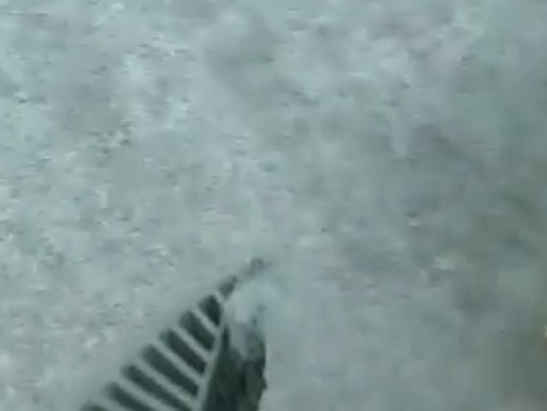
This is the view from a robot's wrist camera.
Which of the spot at pixel (376,374) or the spot at pixel (154,387) is the shorter distance from the camera? spot at pixel (154,387)
closer to camera: the spot at pixel (441,372) or the spot at pixel (200,376)? spot at pixel (200,376)
Is the spot at pixel (139,60) more than 500mm from where the picture was taken? Write 1 for yes and 0 for no. 0
Is the spot at pixel (81,324) nearer the camera than the spot at pixel (163,348), or is it the reverse? spot at pixel (163,348)
